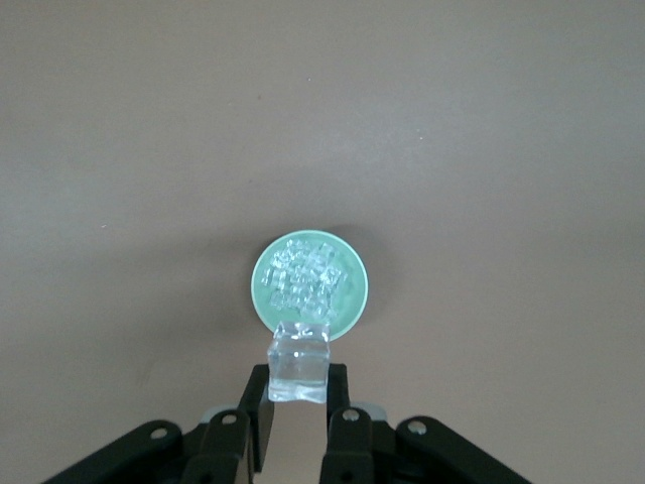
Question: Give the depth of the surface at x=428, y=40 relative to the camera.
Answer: 46.2cm

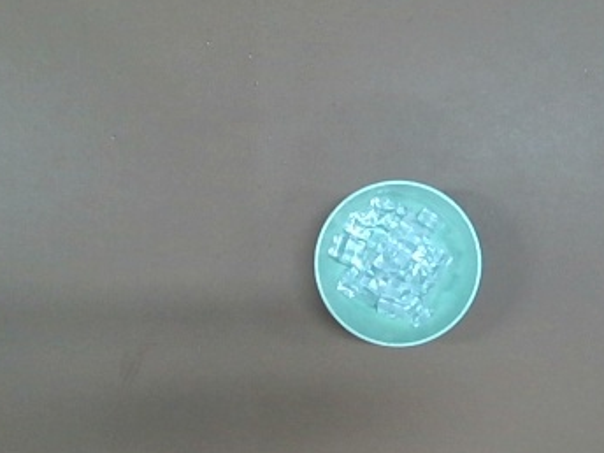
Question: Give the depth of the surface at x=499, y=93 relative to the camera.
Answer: 57.5cm

